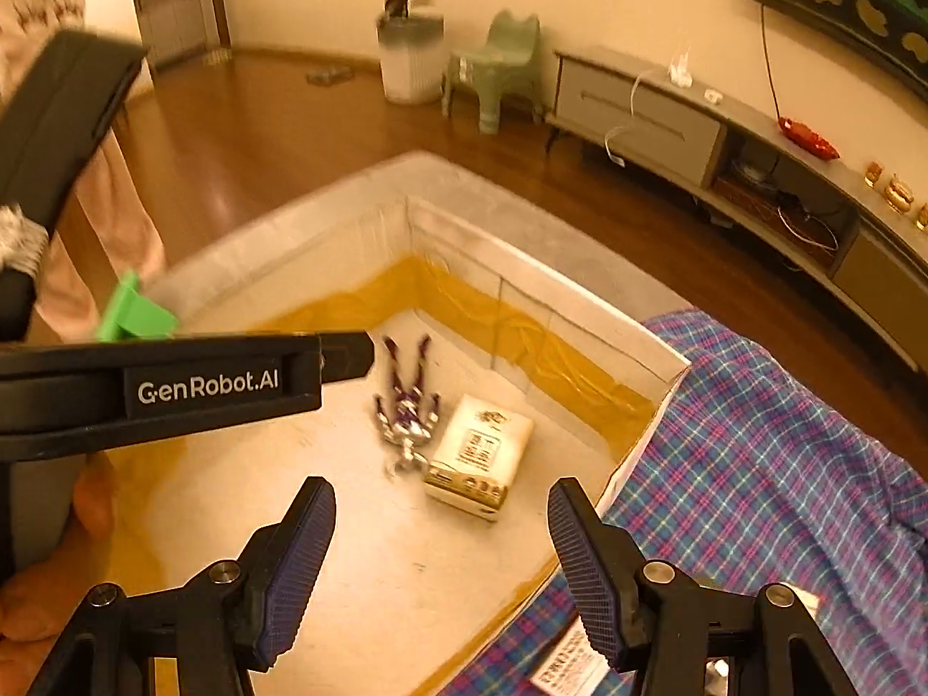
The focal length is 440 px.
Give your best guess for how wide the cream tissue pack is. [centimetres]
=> 5.4
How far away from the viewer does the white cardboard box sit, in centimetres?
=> 25.4
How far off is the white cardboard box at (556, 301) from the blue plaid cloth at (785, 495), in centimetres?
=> 26.2
